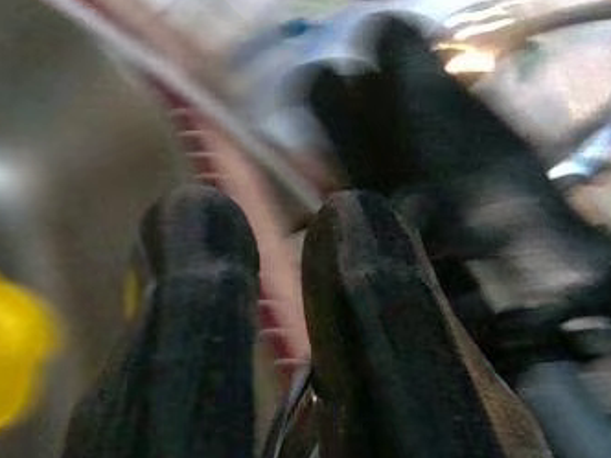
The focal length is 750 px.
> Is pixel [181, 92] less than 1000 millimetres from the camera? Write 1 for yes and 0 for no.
1
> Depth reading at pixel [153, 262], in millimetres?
82
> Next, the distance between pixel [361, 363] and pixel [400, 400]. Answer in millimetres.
6
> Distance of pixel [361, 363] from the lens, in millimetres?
70
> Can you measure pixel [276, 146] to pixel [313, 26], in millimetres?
104
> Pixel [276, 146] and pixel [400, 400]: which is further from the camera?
pixel [276, 146]
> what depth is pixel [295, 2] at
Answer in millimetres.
550
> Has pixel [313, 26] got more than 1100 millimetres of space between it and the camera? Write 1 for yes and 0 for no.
0
